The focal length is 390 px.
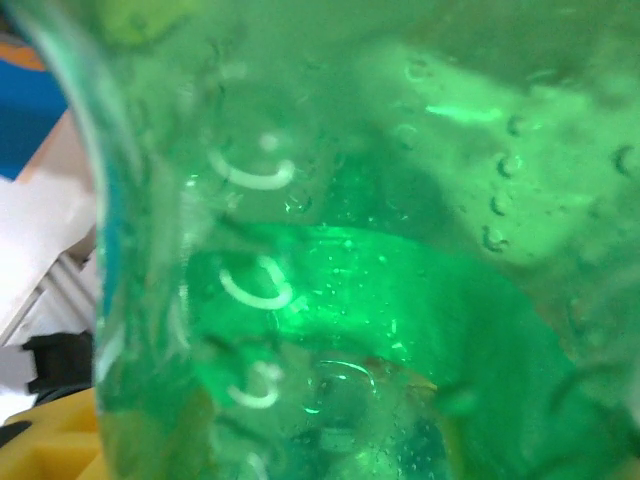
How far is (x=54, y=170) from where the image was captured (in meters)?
0.620

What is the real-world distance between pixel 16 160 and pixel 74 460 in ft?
2.211

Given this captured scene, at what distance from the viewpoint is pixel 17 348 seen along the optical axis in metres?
0.394

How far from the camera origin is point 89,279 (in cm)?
63.3

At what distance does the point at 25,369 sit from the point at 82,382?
52mm

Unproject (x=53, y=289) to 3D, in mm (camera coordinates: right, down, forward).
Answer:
(-450, 84, 663)

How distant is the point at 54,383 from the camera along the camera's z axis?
0.386 metres

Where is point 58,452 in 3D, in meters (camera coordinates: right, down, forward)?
(-0.040, 0.033, 0.060)

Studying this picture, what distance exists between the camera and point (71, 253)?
69.5 cm

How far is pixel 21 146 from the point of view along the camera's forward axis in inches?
22.51

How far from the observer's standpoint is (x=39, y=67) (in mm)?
546

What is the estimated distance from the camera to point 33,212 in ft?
2.051

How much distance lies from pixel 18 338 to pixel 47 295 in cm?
8.5

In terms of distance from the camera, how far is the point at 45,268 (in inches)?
26.80

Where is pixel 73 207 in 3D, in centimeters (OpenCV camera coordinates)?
(-42.0, -5.6, 67.0)
